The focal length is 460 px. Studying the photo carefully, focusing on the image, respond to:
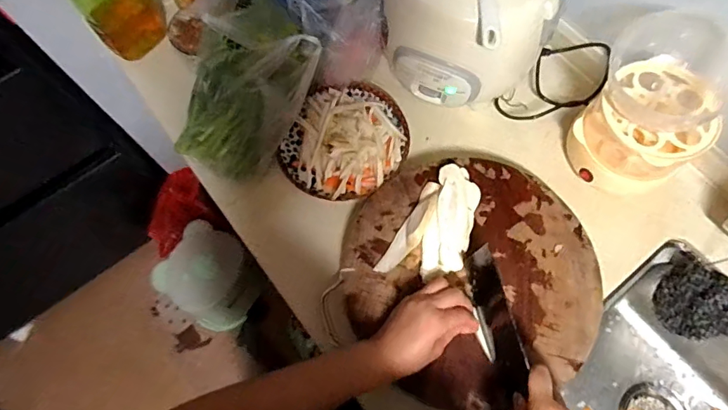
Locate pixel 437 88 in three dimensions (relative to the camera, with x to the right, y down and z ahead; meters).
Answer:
(0.101, -0.160, 0.635)

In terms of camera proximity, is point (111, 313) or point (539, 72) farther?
point (111, 313)

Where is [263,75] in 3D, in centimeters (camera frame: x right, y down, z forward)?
(-12.2, -15.7, 56.3)

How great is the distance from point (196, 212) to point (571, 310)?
3.391 feet

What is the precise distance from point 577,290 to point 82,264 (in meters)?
1.490

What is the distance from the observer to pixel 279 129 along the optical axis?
616mm

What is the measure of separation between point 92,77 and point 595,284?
0.915m

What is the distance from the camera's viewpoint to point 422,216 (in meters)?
0.589

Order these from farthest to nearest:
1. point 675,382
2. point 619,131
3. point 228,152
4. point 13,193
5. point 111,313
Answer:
point 111,313, point 13,193, point 675,382, point 228,152, point 619,131

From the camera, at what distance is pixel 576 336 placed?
554mm

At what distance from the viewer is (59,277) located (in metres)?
1.471

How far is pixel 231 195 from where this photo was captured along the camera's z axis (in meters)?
0.679

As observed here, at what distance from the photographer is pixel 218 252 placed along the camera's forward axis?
128.1 centimetres

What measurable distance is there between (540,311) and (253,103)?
0.448 meters

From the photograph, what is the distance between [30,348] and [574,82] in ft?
5.654

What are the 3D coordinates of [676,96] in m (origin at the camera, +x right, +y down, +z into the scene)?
(0.395, -0.138, 0.579)

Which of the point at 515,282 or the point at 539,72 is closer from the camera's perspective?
the point at 515,282

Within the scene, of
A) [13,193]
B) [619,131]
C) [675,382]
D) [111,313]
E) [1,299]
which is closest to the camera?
[619,131]

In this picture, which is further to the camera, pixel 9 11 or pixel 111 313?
pixel 111 313

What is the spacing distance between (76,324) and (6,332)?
19.5cm

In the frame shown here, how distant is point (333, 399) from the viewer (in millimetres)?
479

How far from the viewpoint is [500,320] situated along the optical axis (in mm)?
545

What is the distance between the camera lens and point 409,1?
1.997 feet
